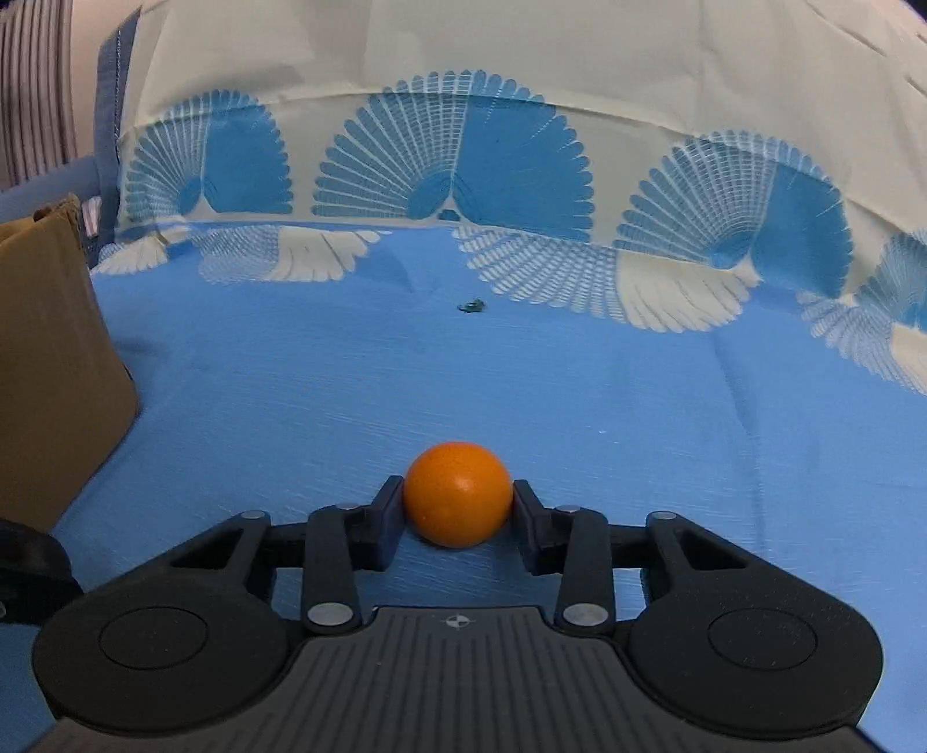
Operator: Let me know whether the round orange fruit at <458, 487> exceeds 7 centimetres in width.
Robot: No.
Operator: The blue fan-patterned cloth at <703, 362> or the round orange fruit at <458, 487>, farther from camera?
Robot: The blue fan-patterned cloth.
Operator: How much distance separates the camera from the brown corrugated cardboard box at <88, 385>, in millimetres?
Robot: 162 millimetres.
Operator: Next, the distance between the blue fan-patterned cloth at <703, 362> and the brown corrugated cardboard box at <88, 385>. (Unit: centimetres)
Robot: 34.8 centimetres.
